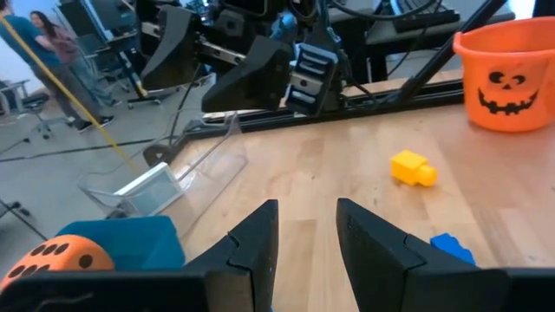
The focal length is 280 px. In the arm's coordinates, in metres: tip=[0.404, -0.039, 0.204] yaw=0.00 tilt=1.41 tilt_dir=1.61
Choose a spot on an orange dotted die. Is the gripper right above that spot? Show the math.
Orange dotted die: pixel (68, 252)
Spot straight below the gripper: below the picture
Offset right in the picture ~ -0.292 m
Offset up in the picture ~ 0.142 m
Picture right, in the arm's axes = (cos(yaw), sin(yaw)) = (cos(0.00), sin(0.00)) = (1.000, 0.000)
Picture up, in the arm's axes = (-sin(yaw), cos(yaw)) = (0.000, 1.000)
Move = offset right * picture right + offset up * picture up = -0.292 * (1.000, 0.000) + 0.142 * (0.000, 1.000) = (-0.292, 0.142) m
Goal = tip + move = (0.404, -0.039) + (-0.292, 0.142) = (0.112, 0.103) m
Length of the move = sqrt((-0.292)**2 + 0.142**2) = 0.325 m
Lined up (within 0.02 m)? 0.325 >= 0.02, so no
